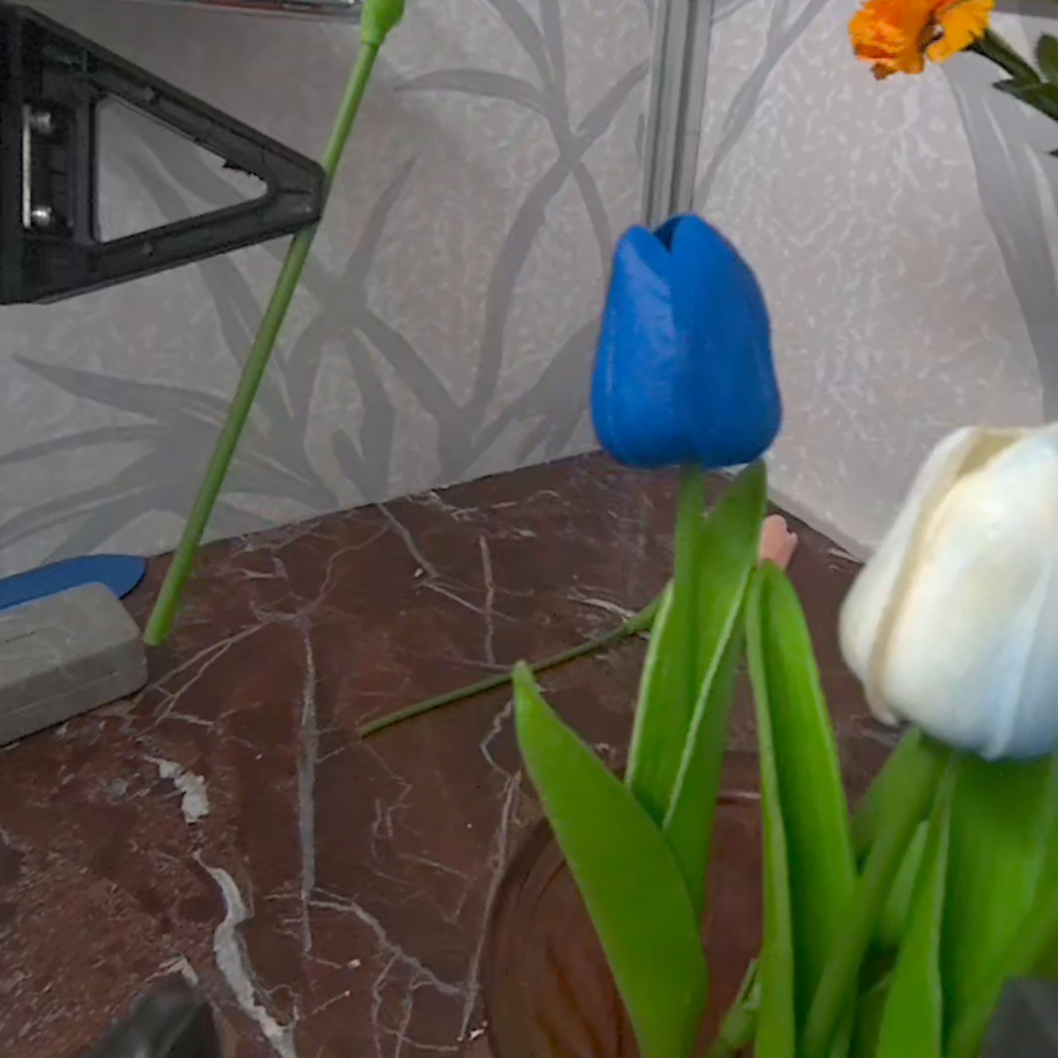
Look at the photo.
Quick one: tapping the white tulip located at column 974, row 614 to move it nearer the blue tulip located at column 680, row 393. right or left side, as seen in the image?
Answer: right
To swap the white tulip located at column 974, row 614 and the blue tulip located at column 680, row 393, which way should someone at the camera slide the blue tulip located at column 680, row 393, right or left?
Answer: right
